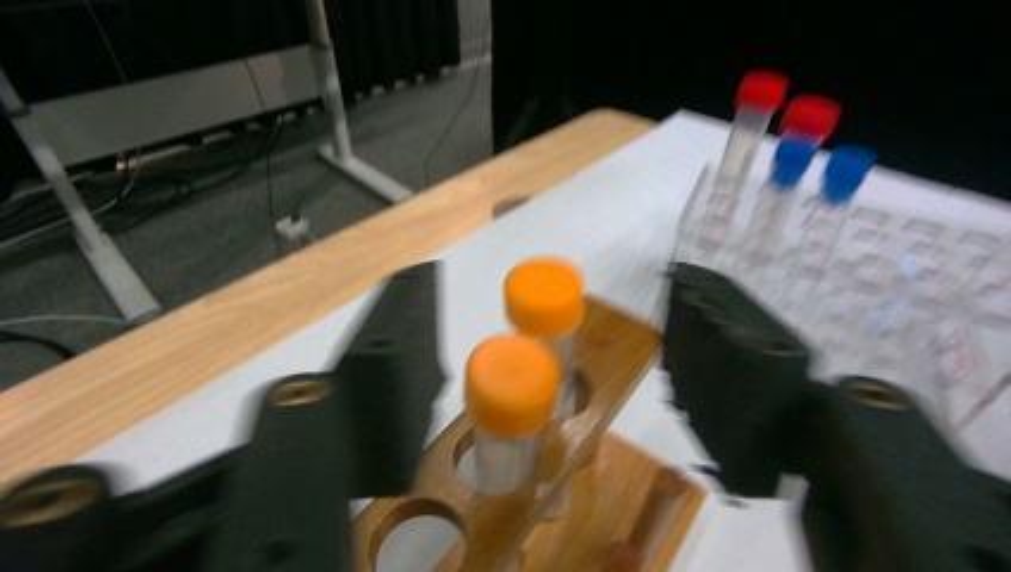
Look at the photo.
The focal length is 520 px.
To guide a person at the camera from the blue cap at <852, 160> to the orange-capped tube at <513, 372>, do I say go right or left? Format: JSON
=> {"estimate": "left"}
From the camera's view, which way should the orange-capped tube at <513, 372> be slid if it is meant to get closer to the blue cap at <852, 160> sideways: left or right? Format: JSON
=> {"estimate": "right"}
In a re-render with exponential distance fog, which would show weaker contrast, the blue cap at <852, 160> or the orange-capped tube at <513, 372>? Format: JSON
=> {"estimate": "the blue cap"}
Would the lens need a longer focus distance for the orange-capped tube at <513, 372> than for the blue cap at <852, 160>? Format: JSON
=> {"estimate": "no"}
